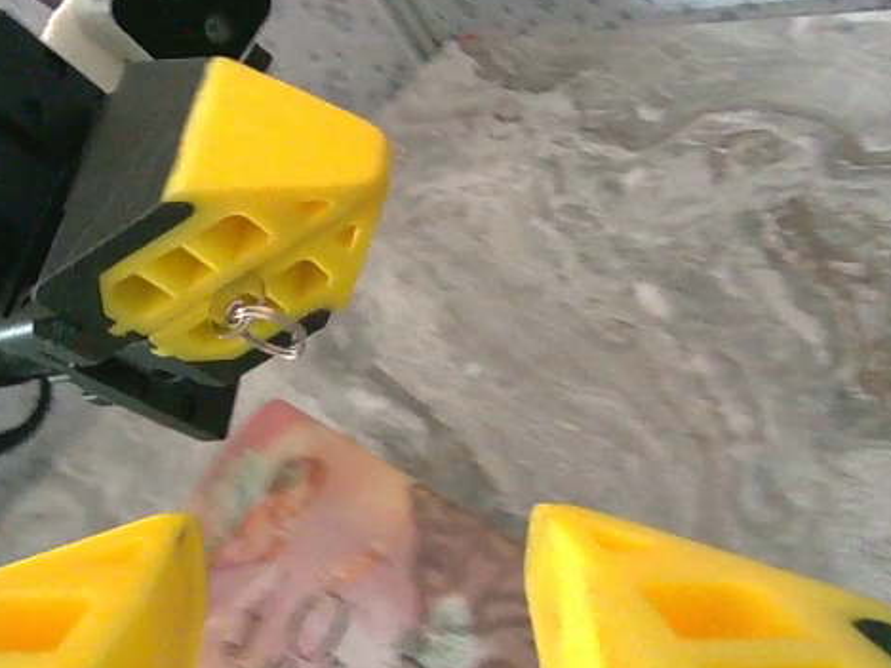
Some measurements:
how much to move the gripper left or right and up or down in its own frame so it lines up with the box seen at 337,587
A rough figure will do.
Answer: The gripper should go 0.01 m left and 0.18 m down.
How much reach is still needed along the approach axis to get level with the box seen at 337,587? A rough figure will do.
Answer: Looks like 0.15 m.
